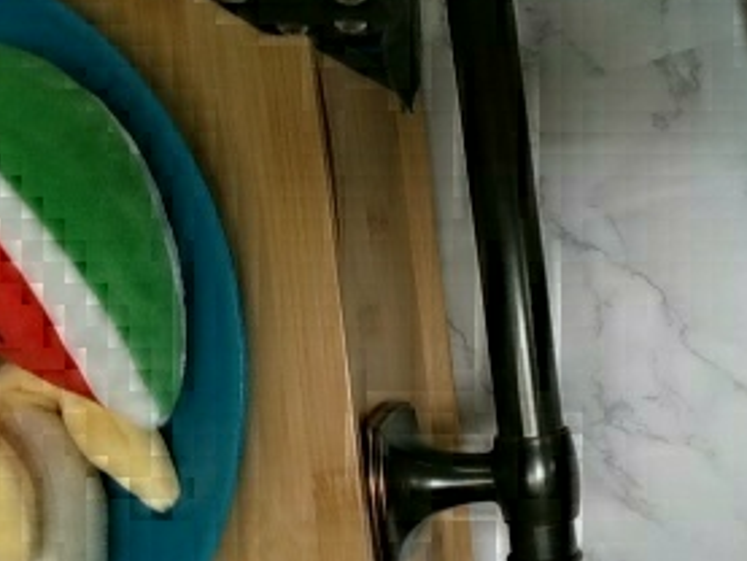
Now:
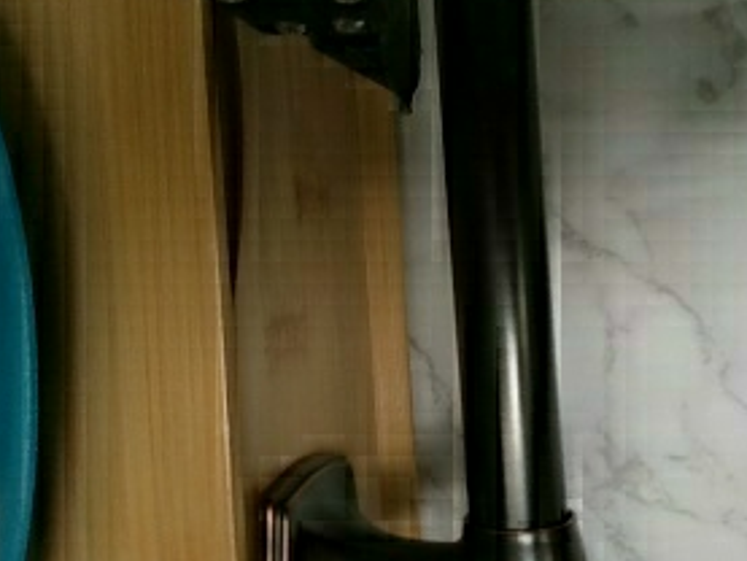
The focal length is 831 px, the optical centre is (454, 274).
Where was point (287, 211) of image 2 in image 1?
[363, 232]
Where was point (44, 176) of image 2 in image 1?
[222, 223]
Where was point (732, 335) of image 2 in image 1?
[687, 304]
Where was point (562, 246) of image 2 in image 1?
[560, 244]
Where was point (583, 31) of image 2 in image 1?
[566, 80]
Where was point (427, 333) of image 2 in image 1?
[459, 314]
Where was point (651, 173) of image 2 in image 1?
[621, 186]
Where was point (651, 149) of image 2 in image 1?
[620, 168]
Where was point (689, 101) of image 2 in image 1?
[647, 130]
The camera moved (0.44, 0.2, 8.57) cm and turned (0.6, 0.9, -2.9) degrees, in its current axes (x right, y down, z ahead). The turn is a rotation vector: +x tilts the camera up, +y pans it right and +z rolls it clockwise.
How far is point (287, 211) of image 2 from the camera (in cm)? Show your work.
In image 1: (363, 232)
Lens distortion: small
Without the rotation = (363, 232) rotated by (-0.6, -0.9, 2.9) degrees = (352, 236)
Shift in x = 352 - 287 = 65 px
Pixels from centre = 352 - 454 = -102 px
Depth = (focal length × move right - pixels from centre × move ahead) / shift = (831 × 0.44 - (-102) × 8.57) / 65 = (365.64 - (-874.14)) / 65 = 1239.78 / 65 = 19.1 cm
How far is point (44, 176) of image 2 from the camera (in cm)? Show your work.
In image 1: (222, 223)
Lens distortion: small
Without the rotation = (222, 223) rotated by (-0.6, -0.9, 2.9) degrees = (211, 219)
Shift in x = 211 - 44 = 167 px
Pixels from centre = 211 - 454 = -243 px
Depth = (focal length × move right - pixels from centre × move ahead) / shift = (831 × 0.44 - (-243) × 8.57) / 167 = (365.64 - (-2082.51)) / 167 = 2448.15 / 167 = 14.7 cm
